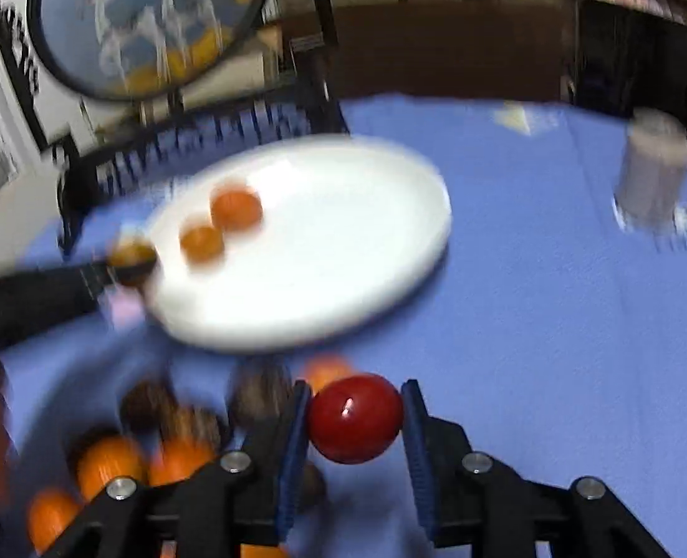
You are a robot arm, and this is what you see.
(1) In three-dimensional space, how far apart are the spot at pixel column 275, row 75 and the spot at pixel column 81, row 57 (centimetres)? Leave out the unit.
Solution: 84.1
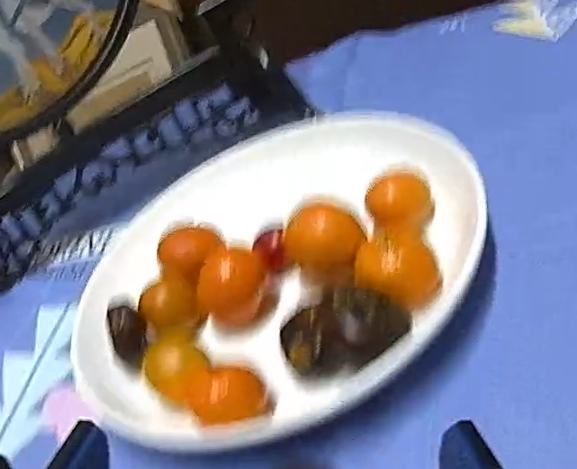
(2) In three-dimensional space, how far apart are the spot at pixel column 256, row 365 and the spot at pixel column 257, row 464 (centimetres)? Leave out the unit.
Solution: 5.8
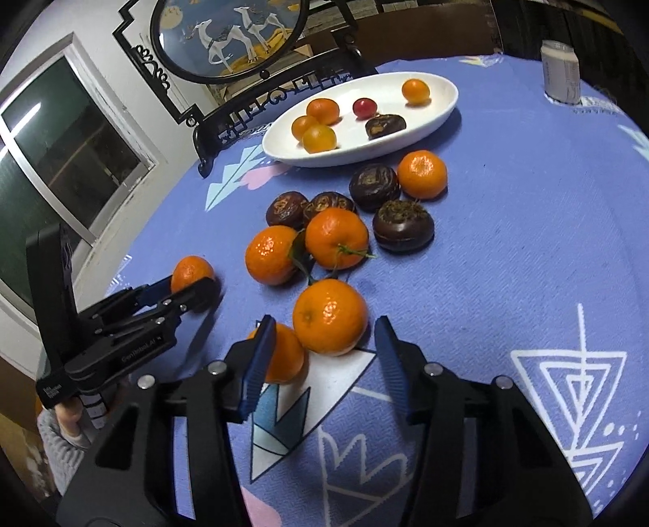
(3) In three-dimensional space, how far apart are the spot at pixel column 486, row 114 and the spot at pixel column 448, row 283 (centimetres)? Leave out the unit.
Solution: 23.3
